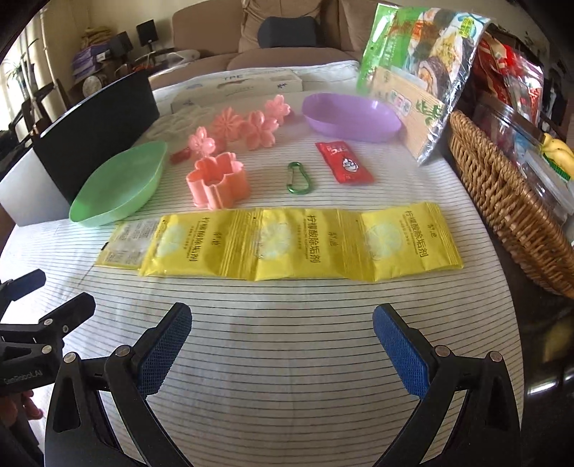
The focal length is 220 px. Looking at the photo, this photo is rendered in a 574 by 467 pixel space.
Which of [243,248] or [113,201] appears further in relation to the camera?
[113,201]

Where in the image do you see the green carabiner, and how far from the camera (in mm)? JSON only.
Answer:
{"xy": [300, 178], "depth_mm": 195}

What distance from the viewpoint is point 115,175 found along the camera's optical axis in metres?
0.22

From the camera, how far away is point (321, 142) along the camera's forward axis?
0.23 metres

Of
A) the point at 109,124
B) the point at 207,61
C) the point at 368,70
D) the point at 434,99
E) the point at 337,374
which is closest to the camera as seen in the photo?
the point at 337,374

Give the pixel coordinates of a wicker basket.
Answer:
[502,201]

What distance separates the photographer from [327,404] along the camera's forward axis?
3.57 inches

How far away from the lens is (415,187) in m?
0.18

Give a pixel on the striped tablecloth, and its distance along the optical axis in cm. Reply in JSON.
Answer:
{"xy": [287, 359], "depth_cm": 10.8}

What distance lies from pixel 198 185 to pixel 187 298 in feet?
0.29

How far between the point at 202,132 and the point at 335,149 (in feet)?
0.46

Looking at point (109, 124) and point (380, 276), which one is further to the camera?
point (109, 124)

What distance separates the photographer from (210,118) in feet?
0.94

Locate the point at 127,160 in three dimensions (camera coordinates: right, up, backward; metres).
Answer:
(-0.205, 0.104, -0.227)

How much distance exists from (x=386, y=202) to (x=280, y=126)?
0.554ft

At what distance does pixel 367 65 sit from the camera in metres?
0.30

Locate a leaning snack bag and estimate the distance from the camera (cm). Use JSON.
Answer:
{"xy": [413, 72], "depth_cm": 19.2}

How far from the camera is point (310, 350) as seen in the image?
0.11 metres

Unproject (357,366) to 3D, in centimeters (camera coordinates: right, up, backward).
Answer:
(4.1, -7.1, -10.2)

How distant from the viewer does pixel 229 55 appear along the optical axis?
0.96m

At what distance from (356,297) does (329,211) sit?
2.59 inches
